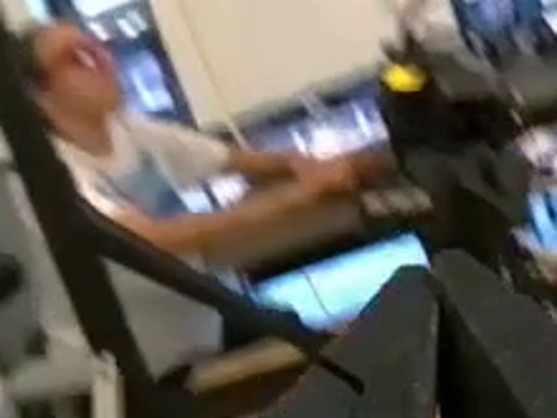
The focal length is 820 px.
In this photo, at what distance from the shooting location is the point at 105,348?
2.741 ft

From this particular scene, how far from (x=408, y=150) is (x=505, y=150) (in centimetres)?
8.7

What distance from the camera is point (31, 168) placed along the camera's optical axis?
0.800m

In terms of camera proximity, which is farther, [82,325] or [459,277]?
[82,325]

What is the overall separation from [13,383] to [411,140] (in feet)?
3.290

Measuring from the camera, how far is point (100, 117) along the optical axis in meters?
1.582

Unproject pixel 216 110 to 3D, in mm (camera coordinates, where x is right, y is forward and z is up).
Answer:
(-238, 3284, 396)

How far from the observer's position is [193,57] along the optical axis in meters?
3.245

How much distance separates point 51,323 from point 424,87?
120.9 cm

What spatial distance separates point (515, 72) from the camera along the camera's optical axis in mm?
1388

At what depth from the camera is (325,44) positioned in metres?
3.203

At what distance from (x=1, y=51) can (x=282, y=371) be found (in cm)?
42.4

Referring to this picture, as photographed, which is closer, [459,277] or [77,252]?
[459,277]

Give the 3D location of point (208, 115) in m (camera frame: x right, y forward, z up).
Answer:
(-0.268, 3.288, 0.377)

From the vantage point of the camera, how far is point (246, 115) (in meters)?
3.292

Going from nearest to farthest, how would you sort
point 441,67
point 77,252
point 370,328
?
point 370,328, point 441,67, point 77,252

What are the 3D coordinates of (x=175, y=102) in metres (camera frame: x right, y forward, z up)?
(-0.407, 3.364, 0.436)

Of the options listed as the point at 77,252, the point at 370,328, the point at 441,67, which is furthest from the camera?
the point at 77,252

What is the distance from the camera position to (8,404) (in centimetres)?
140.5

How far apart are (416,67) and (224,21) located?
2.640 meters

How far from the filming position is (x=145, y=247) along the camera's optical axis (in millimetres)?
832

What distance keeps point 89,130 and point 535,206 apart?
1110 millimetres
